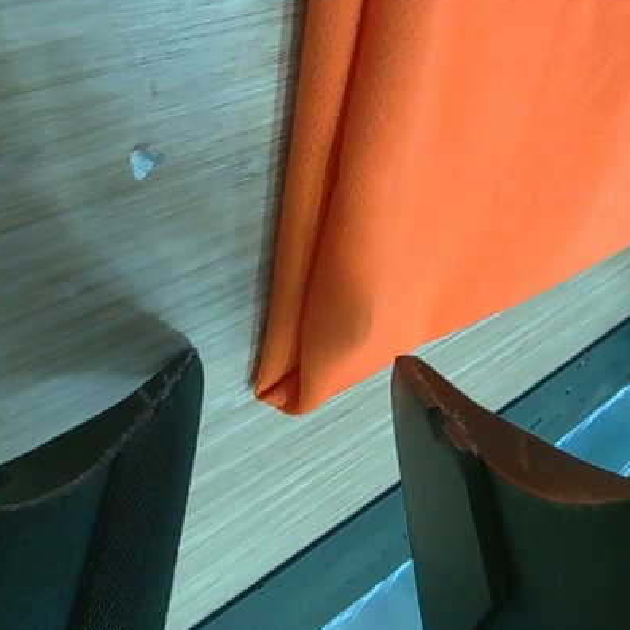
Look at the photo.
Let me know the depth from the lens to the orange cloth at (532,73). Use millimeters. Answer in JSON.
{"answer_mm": 150}
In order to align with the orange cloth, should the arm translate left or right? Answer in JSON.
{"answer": "right"}
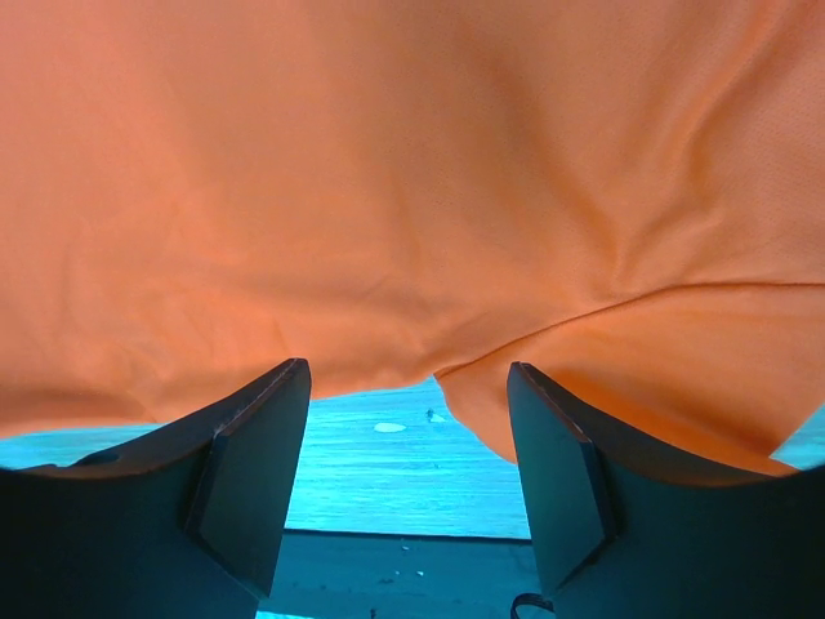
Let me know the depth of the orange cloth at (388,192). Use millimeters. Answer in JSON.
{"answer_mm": 203}
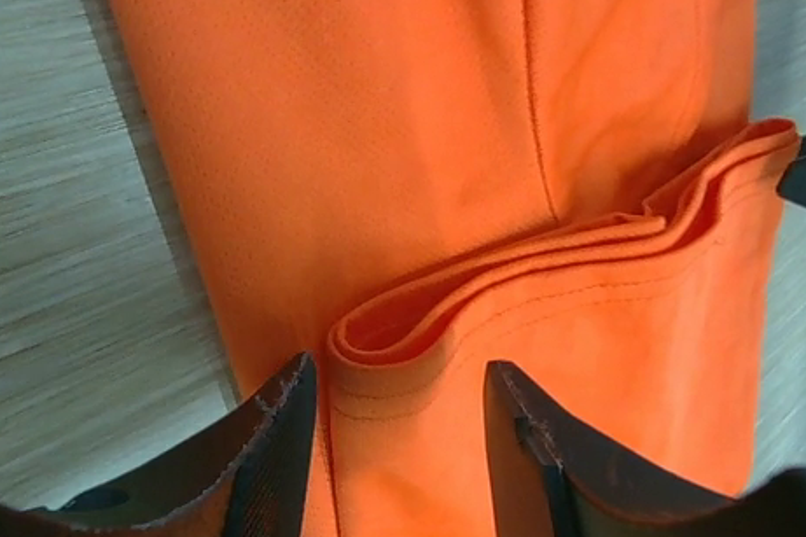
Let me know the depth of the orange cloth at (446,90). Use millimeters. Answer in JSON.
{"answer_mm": 165}
